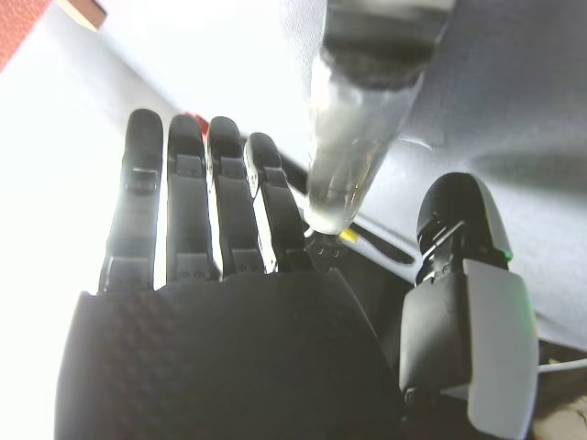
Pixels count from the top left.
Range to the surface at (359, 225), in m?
0.344 m, roughly.
